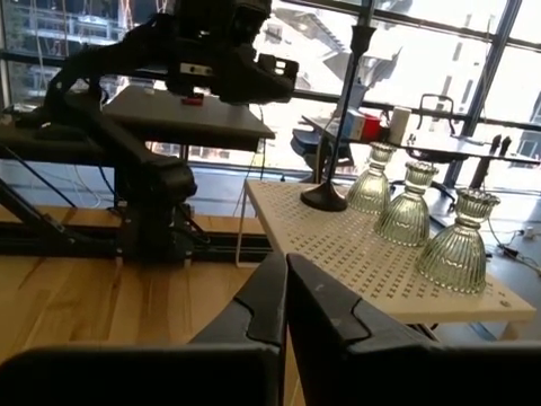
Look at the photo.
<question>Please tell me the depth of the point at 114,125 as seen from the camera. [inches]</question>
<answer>24.4 inches</answer>
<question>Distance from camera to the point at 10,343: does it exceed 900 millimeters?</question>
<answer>no</answer>
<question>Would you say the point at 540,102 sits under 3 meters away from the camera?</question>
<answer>no</answer>
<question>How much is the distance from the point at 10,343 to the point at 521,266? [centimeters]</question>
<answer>325.3 centimeters</answer>
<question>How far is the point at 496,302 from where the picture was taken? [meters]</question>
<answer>0.349 meters</answer>
